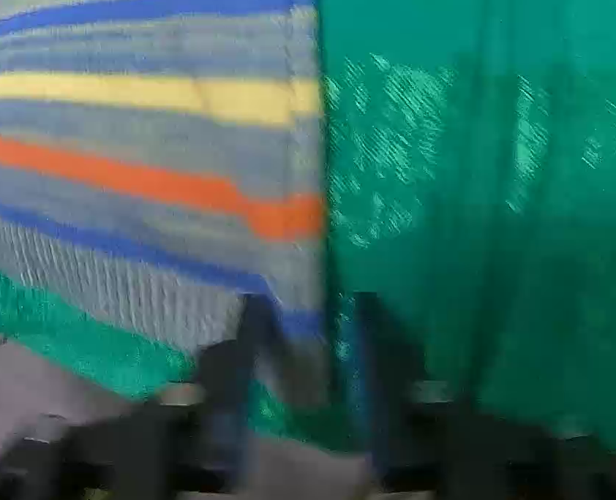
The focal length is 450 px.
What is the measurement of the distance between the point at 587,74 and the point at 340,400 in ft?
0.343

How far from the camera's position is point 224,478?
6.8cm

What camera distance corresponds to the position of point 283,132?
107 millimetres

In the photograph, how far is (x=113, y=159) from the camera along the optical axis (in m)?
0.126

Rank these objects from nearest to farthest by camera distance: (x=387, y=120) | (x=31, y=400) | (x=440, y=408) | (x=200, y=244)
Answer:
(x=440, y=408) < (x=387, y=120) < (x=200, y=244) < (x=31, y=400)

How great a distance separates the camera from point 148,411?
0.249ft

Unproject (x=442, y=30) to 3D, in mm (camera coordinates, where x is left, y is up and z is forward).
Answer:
(-32, 50, 92)

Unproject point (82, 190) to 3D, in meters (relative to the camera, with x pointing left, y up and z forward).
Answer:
(0.074, 0.018, 0.133)

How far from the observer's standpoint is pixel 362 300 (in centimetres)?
10.7

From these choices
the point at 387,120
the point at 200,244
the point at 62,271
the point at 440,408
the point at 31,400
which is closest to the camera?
the point at 440,408

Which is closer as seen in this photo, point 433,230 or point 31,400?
point 433,230

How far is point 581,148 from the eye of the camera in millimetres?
86

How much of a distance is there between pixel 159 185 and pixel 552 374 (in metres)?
0.117

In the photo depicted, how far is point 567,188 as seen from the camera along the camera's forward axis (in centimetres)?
8.9

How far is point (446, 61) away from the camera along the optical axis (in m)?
0.093

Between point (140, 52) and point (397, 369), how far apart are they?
11.0 cm

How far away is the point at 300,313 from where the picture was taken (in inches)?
4.52

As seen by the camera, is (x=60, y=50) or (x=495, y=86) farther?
(x=60, y=50)

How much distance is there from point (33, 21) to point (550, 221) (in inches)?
7.26

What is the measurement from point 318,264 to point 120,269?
2.61 inches

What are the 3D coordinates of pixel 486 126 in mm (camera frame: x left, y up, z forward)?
(-40, 27, 93)
